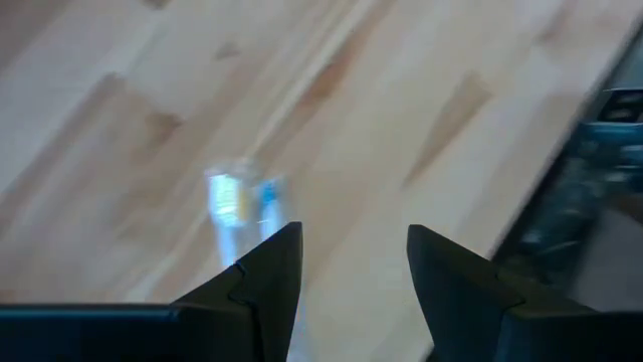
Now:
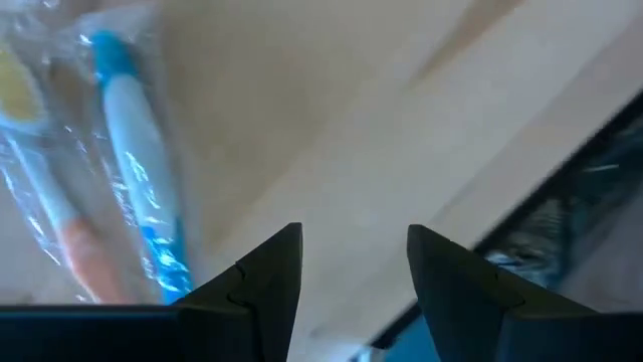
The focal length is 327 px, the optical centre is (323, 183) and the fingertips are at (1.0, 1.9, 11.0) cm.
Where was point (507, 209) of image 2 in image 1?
[490, 249]
